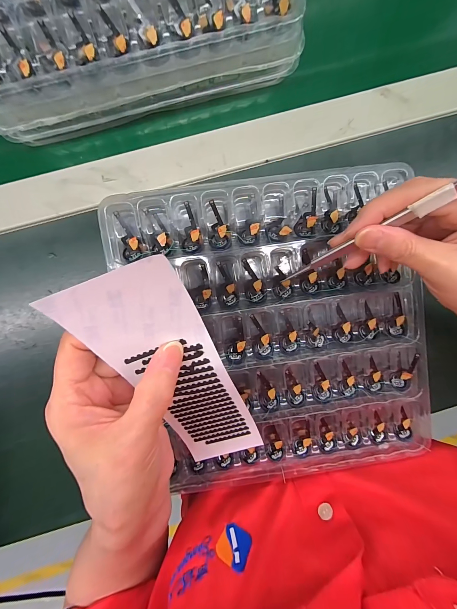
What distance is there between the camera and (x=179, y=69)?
21.0 cm

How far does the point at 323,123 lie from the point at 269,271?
0.526 feet

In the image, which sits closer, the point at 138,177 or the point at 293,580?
the point at 293,580

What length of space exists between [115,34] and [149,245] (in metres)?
0.153

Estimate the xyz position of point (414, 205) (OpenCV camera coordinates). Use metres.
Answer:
(0.107, -0.057, 0.154)

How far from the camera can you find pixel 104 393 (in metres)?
0.167

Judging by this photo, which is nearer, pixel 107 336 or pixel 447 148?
pixel 107 336

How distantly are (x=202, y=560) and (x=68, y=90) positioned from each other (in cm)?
37.0

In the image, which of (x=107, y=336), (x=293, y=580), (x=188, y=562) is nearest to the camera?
(x=107, y=336)

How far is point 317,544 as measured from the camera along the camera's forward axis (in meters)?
0.202

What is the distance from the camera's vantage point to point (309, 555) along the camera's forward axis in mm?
198

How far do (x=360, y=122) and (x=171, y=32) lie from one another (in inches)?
7.26

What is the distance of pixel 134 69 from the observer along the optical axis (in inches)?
7.99

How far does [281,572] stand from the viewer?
0.193 m

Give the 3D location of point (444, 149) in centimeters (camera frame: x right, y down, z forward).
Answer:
(21.4, -15.4, 26.3)

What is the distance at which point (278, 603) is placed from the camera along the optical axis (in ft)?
0.579

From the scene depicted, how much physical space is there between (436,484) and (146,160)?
1.239 ft

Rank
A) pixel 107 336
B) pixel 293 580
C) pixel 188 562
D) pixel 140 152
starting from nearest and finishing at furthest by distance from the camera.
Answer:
1. pixel 107 336
2. pixel 293 580
3. pixel 188 562
4. pixel 140 152

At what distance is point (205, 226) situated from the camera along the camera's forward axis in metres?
0.222

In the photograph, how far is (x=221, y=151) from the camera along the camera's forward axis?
0.836ft

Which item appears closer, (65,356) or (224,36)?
(65,356)

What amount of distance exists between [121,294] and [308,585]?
0.222 m

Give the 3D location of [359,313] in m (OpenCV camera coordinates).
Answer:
(0.115, 0.008, 0.239)
